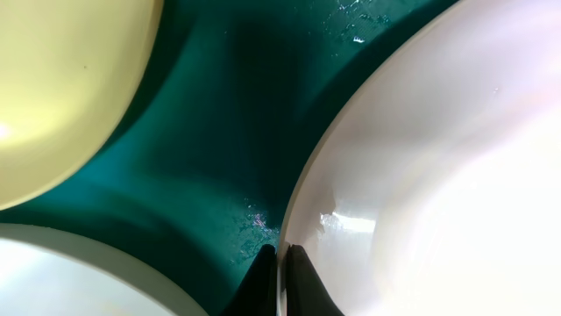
**Does the white plate at pixel [423, 214] sit on the left-hand side of the gripper in this picture?
A: Yes
B: No**
B: No

**In the wrist camera's image, what's the vertical gap between the white plate at pixel [423, 214] and the gripper's pointing direction?**
Up by 0.011 m.

